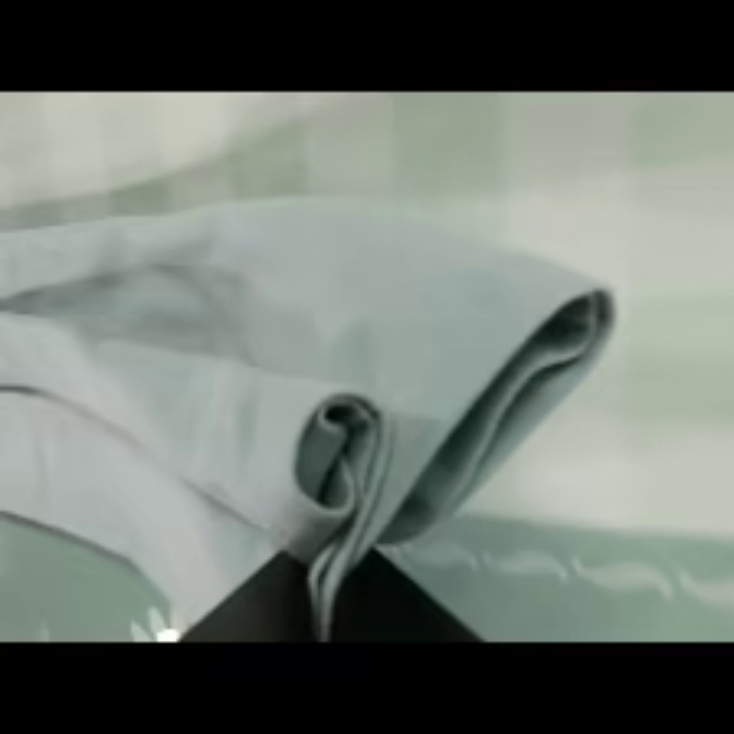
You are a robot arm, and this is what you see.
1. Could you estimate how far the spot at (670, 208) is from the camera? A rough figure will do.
That's 22 centimetres.
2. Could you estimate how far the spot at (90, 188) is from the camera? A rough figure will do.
That's 37 centimetres.
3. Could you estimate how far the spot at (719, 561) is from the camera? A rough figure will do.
That's 24 centimetres.
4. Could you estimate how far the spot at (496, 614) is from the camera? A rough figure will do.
That's 30 centimetres.
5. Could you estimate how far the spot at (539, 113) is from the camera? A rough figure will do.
That's 23 centimetres.
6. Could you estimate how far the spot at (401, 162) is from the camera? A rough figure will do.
That's 27 centimetres.
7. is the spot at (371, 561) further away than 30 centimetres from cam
No.
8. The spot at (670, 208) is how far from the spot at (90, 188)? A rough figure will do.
About 27 centimetres apart.
